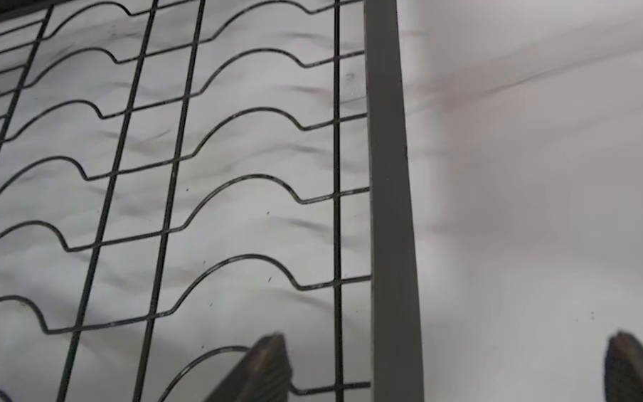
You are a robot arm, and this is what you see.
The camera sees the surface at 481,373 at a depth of 19.4 centimetres.
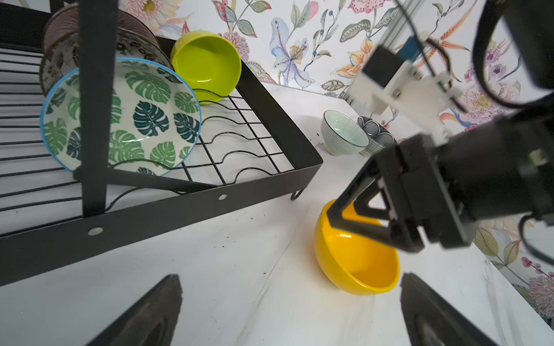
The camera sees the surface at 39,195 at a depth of 21.4 centimetres.
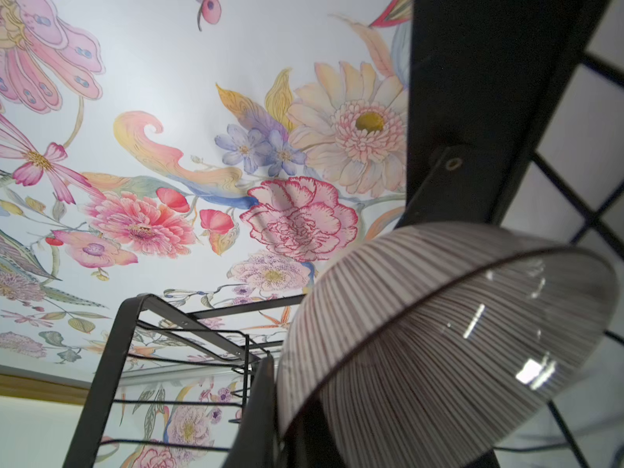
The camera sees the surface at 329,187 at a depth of 27.1 centimetres.
